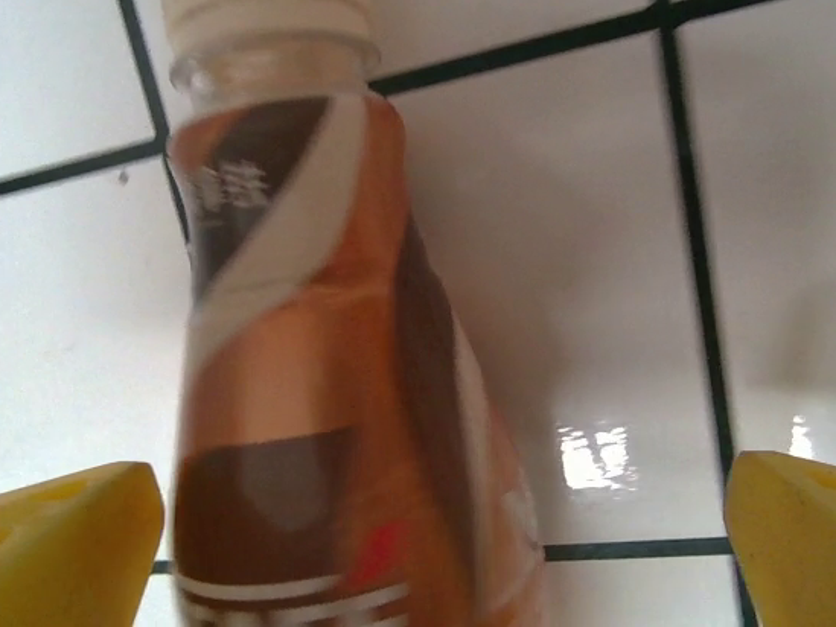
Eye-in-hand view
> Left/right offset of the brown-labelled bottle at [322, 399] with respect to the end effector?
left by 16 millimeters
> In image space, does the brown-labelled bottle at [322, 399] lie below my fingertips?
no
